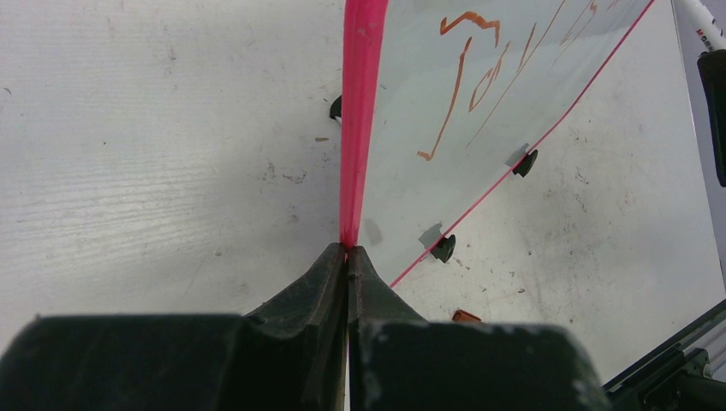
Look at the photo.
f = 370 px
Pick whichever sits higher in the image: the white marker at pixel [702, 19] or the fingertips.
In the image, the white marker at pixel [702, 19] appears higher than the fingertips.
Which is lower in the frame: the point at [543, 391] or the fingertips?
The point at [543, 391] is lower in the frame.
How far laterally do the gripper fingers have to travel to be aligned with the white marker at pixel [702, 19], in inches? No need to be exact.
8 inches to the right, more or less.
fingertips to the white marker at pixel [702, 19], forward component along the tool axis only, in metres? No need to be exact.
0.15 metres.
